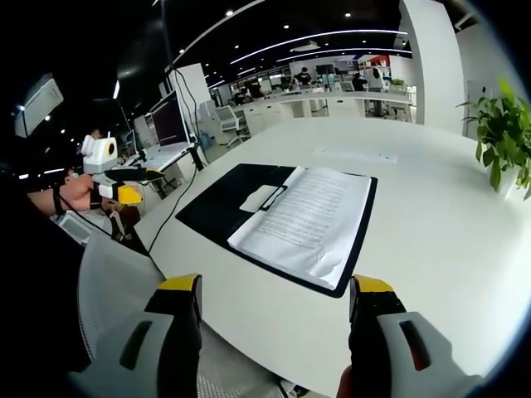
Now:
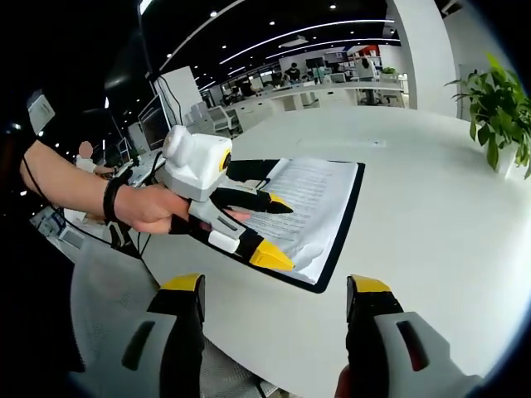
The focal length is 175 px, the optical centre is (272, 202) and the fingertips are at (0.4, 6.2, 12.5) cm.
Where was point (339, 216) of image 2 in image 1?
[355, 227]
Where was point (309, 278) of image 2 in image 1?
[330, 284]
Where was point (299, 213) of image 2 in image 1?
[318, 223]
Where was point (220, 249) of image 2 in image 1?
[237, 252]
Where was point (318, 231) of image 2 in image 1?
[337, 241]
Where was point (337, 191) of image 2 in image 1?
[352, 204]
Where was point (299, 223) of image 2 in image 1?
[318, 232]
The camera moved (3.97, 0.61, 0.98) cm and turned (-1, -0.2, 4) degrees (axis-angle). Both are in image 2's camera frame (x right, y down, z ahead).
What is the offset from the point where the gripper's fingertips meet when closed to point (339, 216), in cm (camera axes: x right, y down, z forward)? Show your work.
In image 1: (355, 227)
Lens distortion: too large to triangulate
Depth by eye ≈ 27.1 cm
Right of the camera ≈ 11.0 cm
Down from the camera ≈ 2.3 cm
From the fingertips = (right, down, depth) − fingertips = (11.0, 2.3, 27.1) − (0.4, 6.2, 12.5) = (10.6, -3.9, 14.6) cm
Between the fingers? no
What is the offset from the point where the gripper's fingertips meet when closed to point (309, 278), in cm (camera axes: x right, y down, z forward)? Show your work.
In image 1: (330, 284)
Lens distortion: too large to triangulate
Depth by eye ≈ 20.7 cm
Right of the camera ≈ 4.8 cm
Down from the camera ≈ 9.7 cm
From the fingertips = (right, down, depth) − fingertips = (4.8, 9.7, 20.7) − (0.4, 6.2, 12.5) = (4.4, 3.5, 8.2) cm
Between the fingers? no
